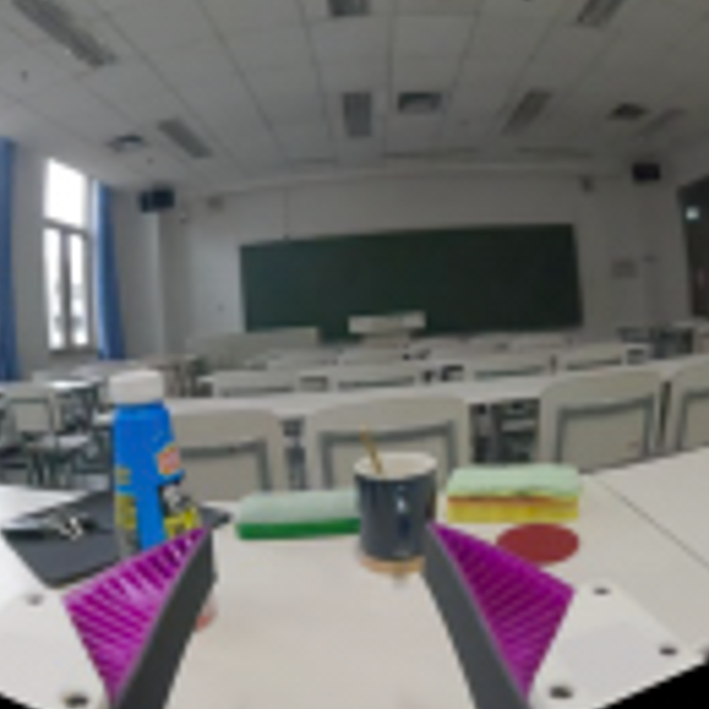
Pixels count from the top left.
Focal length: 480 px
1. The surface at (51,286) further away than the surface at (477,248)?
No
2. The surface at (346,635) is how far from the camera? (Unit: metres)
0.31m
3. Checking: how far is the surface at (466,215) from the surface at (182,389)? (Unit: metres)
4.34m
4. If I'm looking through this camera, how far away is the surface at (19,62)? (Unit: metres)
2.12m
